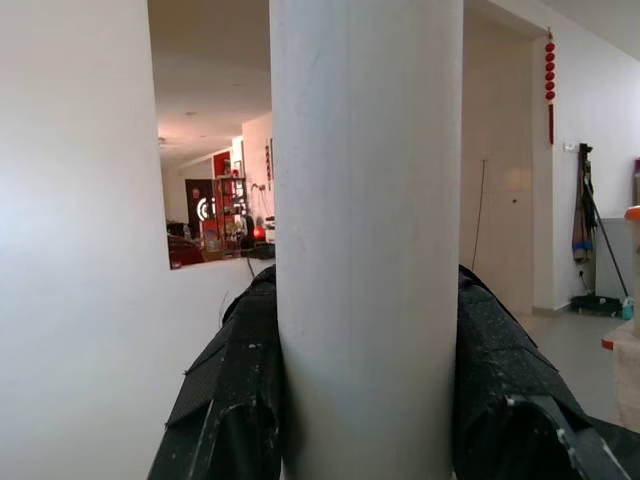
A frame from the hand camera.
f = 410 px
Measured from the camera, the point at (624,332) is 92.0 centimeters away.
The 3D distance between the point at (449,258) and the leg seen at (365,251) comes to 1.5 centimeters.
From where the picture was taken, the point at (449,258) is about 6.7 centimeters away.
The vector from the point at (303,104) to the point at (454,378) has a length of 5.3 centimeters.
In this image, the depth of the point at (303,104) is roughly 6.3 centimeters.
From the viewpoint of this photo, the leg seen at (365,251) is 6.2 centimeters away.
